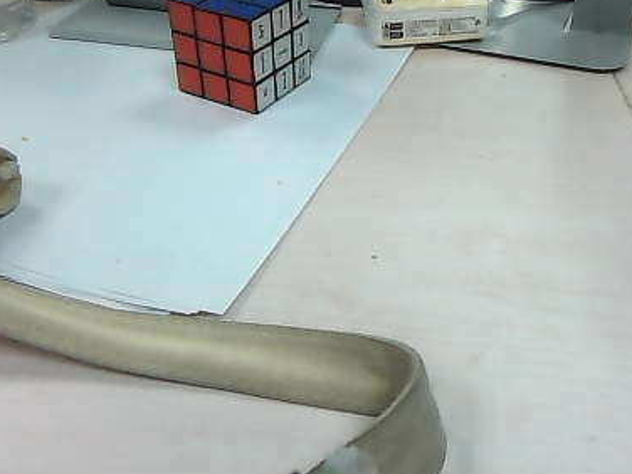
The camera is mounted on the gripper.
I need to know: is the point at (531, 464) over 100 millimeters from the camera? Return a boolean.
True
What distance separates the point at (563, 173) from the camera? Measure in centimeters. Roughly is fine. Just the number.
38
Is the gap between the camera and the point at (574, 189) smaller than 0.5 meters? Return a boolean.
True
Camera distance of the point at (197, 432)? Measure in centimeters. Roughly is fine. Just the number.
26
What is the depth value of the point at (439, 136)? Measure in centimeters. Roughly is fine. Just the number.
41
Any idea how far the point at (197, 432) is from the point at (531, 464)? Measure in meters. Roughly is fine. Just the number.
0.11
